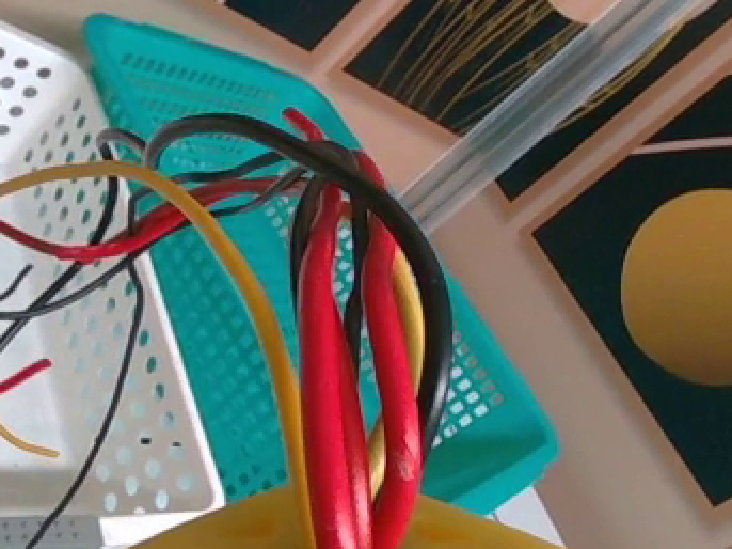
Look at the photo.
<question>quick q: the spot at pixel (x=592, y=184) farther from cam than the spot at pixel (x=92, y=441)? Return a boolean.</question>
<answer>true</answer>
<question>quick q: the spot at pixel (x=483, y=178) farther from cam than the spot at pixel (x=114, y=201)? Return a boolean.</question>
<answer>true</answer>
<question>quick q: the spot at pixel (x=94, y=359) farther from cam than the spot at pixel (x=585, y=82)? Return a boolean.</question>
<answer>false</answer>
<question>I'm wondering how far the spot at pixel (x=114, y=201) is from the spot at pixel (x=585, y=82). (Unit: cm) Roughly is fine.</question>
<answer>roughly 58 centimetres</answer>
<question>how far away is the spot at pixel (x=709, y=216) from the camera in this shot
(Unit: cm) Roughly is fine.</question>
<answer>roughly 79 centimetres</answer>
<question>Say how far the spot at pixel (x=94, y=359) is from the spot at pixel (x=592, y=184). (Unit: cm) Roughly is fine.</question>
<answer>roughly 59 centimetres</answer>
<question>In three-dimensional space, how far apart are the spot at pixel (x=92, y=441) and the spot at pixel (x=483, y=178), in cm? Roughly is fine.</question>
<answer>roughly 61 centimetres</answer>
